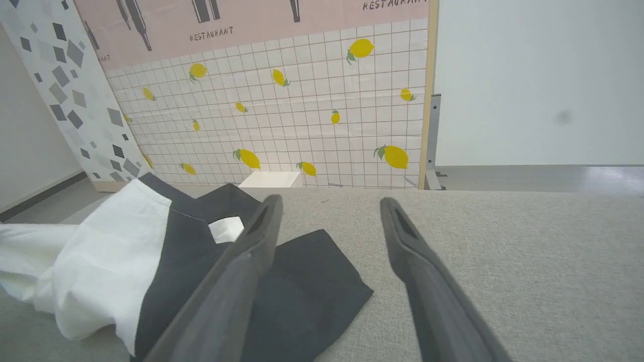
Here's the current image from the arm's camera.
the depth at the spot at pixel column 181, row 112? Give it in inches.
38.0
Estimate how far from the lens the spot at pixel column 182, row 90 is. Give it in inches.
36.0
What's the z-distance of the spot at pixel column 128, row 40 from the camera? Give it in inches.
33.9
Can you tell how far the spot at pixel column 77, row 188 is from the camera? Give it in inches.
60.3
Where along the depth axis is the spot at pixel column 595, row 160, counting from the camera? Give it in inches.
31.8
